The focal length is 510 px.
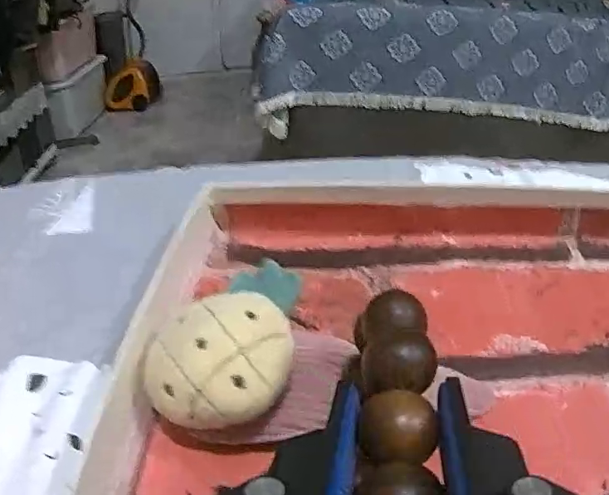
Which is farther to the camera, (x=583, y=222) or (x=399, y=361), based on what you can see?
(x=583, y=222)

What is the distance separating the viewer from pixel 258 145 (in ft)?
7.395

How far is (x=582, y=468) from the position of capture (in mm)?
154

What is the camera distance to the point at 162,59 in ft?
10.487

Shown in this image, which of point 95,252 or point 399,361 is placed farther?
point 95,252

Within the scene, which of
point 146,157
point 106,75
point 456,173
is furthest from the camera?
point 106,75

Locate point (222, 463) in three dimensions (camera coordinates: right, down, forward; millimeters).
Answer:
(-32, 78, 175)

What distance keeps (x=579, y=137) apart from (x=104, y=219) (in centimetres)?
148.5

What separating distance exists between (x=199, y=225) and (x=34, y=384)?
118mm

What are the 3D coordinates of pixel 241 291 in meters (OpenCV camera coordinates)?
(-0.024, 0.016, 0.191)

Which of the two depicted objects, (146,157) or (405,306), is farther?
(146,157)

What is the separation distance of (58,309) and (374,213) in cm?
18.0

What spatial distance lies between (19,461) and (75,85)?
8.856 feet

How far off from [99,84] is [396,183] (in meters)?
2.903

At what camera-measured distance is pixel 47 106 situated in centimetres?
219.0

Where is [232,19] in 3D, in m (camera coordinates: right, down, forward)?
(-0.510, -1.465, 3.075)

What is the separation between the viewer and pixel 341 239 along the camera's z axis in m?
0.283

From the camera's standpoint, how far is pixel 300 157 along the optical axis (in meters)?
1.429

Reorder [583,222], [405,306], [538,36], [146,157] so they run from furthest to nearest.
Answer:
[146,157]
[538,36]
[583,222]
[405,306]

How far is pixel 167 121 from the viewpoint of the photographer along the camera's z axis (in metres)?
2.589

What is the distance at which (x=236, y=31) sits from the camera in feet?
10.229

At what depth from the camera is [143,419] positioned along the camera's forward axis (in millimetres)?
185

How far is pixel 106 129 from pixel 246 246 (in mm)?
2590
